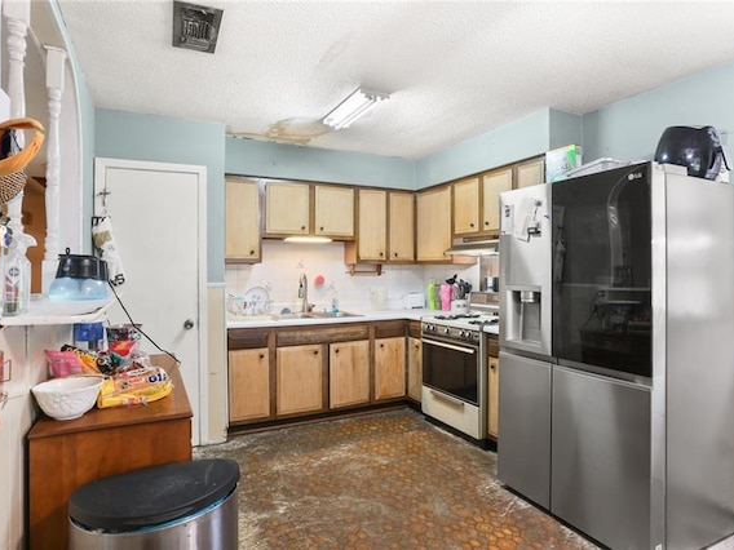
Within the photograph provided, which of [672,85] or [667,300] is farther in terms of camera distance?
[672,85]

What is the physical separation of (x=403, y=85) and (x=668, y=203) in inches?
65.3

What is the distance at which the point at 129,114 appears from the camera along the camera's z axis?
323 cm

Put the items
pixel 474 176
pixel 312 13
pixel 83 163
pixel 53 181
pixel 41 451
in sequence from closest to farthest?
pixel 41 451
pixel 53 181
pixel 312 13
pixel 83 163
pixel 474 176

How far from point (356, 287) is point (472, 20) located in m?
3.01

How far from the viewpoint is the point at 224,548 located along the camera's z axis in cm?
136

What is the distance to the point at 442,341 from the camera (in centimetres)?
365

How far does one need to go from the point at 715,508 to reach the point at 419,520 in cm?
143

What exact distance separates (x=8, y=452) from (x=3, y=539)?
22 cm

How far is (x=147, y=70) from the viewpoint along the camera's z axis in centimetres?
260

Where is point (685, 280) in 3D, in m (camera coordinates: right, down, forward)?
(1.46, 0.03, 2.05)

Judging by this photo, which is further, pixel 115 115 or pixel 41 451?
pixel 115 115

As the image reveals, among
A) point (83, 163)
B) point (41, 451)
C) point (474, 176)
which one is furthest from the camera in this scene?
point (474, 176)

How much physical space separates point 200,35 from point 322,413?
117 inches

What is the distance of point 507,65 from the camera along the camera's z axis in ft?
8.37

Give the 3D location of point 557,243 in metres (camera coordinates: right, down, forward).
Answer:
(1.01, -0.17, 2.35)

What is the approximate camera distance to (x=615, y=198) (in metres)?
2.08

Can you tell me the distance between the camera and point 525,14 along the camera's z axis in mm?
2048

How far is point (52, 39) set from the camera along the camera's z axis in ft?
6.67

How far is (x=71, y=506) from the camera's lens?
1.24 meters

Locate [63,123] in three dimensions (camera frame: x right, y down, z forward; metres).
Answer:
(-1.61, -0.81, 2.33)

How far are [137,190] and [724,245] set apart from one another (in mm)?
3611

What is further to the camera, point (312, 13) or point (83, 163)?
point (83, 163)
